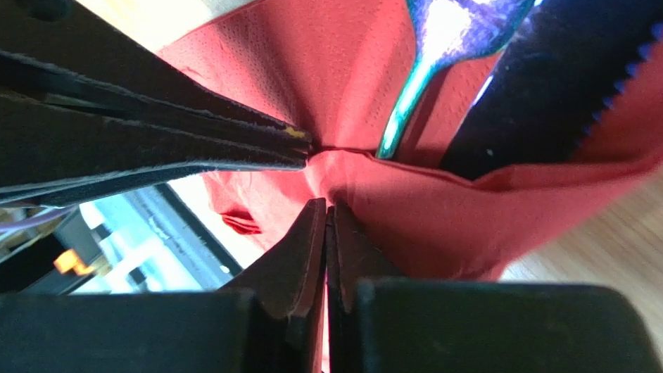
the spot at (307, 238) distance from viewpoint (cm) = 10.8
farther from viewpoint the spot at (591, 215) vs the spot at (279, 2) = spot at (279, 2)
the spot at (157, 78) distance to camera (cm) = 9.9
viewer distance to the spot at (46, 125) (cm) = 8.2
distance from camera to the spot at (456, 42) (cm) = 8.1
depth to the spot at (397, 321) (cm) = 3.3
